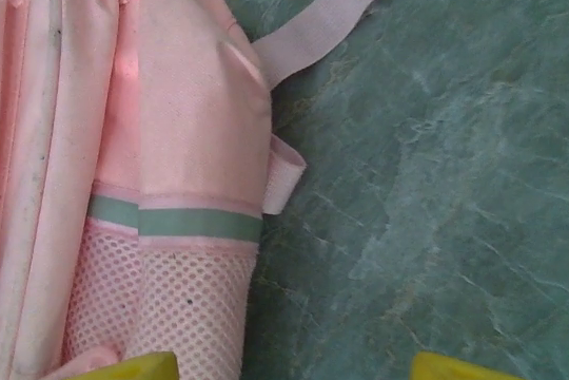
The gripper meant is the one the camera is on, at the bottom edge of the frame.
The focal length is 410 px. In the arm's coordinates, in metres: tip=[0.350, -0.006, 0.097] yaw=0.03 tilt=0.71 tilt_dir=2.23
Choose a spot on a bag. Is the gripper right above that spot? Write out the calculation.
Bag: pixel (122, 165)
Where the gripper would land: (387, 322)
Offset right in the picture: about -0.085 m
Offset up in the picture: about 0.062 m
Picture right, in the arm's axes = (cos(yaw), sin(yaw)) = (cos(0.03), sin(0.03)) = (1.000, 0.030)
Picture up, in the arm's axes = (-sin(yaw), cos(yaw)) = (-0.030, 1.000)
Move = offset right * picture right + offset up * picture up = -0.085 * (1.000, 0.030) + 0.062 * (-0.030, 1.000) = (-0.087, 0.059) m
Goal = tip + move = (0.350, -0.006) + (-0.087, 0.059) = (0.263, 0.053) m
Length of the move = sqrt((-0.087)^2 + 0.059^2) = 0.105 m
Lined up (within 0.02 m)? 0.105 >= 0.02, so no
